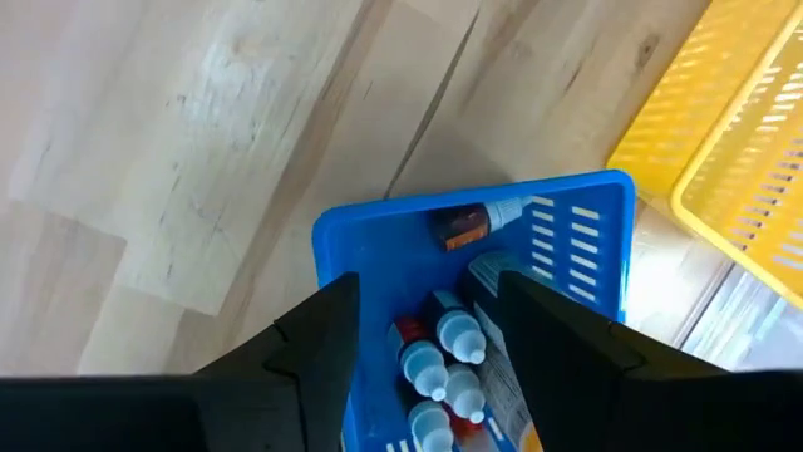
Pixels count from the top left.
Operator: Set the gripper width for the small bottle seen at x=419, y=357: how wide is it? Answer in metres.
Robot: 0.017 m
Operator: Measure the width of the white-capped bottle seen at x=464, y=401 from the image. Answer in metres.
Robot: 0.015 m
Operator: How far apart are the small bottle seen at x=419, y=357 and the blue basket seen at x=570, y=234 in real space, point to point? Answer in metres.
Robot: 0.082 m
